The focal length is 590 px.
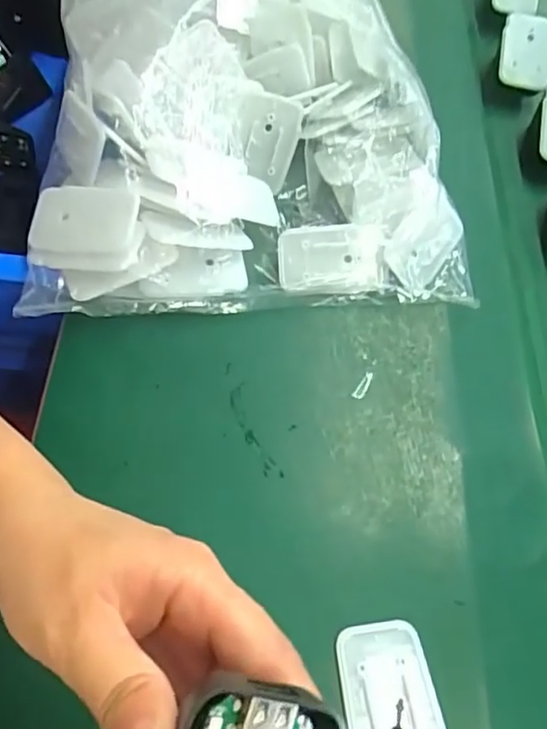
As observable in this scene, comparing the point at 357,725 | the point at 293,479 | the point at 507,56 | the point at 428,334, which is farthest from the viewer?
the point at 507,56

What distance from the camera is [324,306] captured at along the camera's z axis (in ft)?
1.271

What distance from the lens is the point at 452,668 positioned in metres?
0.319

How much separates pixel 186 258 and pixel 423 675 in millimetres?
256

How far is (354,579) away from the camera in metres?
0.325

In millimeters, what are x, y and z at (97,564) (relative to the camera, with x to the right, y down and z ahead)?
(-55, 62, 186)

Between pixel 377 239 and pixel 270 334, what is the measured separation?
0.311 ft

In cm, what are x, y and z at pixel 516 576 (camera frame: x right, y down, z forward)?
(13.0, 11.3, 33.8)

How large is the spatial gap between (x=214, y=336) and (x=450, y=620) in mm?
203

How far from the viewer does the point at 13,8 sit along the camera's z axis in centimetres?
56.7

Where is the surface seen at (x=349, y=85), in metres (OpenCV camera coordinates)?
(0.055, -0.203, 0.423)

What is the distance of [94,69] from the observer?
1.272 ft

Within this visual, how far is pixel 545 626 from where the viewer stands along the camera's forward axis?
1.089 feet

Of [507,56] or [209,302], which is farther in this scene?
[507,56]

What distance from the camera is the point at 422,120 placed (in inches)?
15.08

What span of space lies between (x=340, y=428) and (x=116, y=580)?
0.199m

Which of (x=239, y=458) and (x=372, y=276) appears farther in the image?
(x=372, y=276)

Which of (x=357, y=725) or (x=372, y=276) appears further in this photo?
(x=372, y=276)

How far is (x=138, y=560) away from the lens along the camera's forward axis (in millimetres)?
187

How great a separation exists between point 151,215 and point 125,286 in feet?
0.164

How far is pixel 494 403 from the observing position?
36.9cm

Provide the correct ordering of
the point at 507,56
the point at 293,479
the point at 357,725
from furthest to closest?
the point at 507,56 → the point at 293,479 → the point at 357,725

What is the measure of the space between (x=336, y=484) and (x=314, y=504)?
0.057 ft
